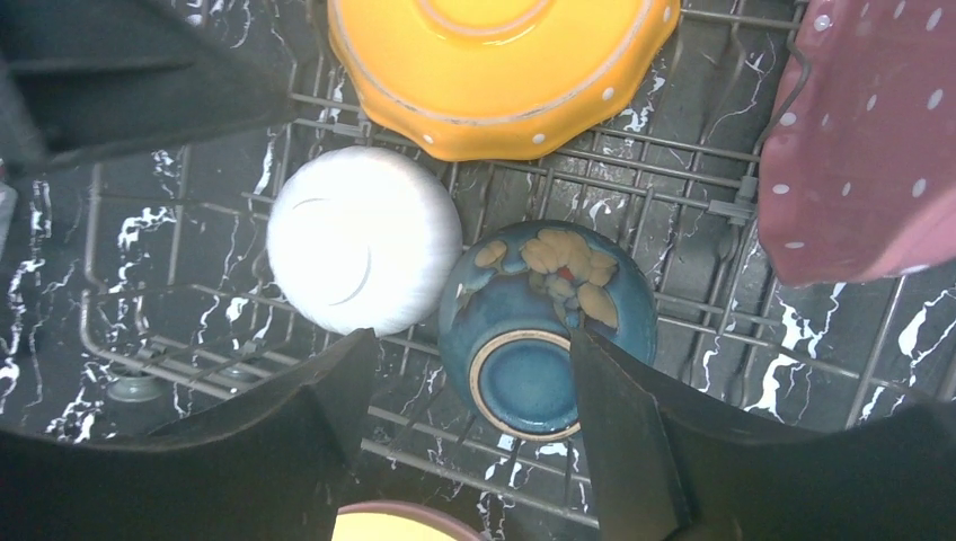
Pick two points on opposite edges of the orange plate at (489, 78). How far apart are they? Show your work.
Physical span ≈ 14.9 cm
Opposite edges: (353, 80), (640, 80)
Span in pixels = 640 - 353 = 287 px
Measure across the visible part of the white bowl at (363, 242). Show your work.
Physical span ≈ 10.6 cm
Opposite edges: (321, 325), (402, 156)
Span in pixels = sqrt((402 - 321)^2 + (325 - 156)^2) = 187 px
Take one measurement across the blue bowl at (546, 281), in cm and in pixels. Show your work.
Physical span ≈ 10.7 cm
Opposite edges: (461, 395), (622, 251)
Span in pixels = sqrt((622 - 461)^2 + (395 - 251)^2) = 216 px
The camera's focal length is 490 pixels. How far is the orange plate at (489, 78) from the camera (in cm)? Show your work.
Depth = focal length * physical span / span in pixels = 490 * 14.9 / 287 = 25.4 cm
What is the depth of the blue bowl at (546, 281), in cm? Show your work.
Depth = focal length * physical span / span in pixels = 490 * 10.7 / 216 = 24.3 cm
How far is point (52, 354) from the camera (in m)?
0.404
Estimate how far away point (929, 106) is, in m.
0.153
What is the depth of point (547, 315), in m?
0.217
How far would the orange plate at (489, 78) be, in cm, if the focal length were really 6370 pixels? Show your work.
Depth = focal length * physical span / span in pixels = 6370 * 14.9 / 287 = 330.7 cm
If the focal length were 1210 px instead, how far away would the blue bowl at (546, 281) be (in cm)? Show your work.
Depth = focal length * physical span / span in pixels = 1210 * 10.7 / 216 = 59.9 cm
